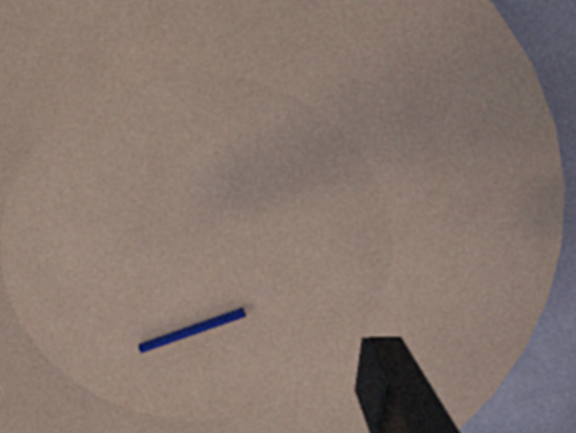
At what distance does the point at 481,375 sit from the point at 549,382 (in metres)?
0.045

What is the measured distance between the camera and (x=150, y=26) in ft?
0.577

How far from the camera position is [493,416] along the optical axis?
10.77 inches

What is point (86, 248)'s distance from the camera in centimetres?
20.8

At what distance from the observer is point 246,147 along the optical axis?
20.1cm

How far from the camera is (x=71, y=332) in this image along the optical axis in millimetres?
223

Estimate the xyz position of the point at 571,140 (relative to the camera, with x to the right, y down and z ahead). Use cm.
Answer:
(9.9, -2.7, 22.2)

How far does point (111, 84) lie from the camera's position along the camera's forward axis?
0.607 ft

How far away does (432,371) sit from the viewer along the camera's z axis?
24.3cm

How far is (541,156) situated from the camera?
0.206 metres

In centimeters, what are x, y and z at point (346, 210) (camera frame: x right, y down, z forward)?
(2.1, -0.2, 21.6)
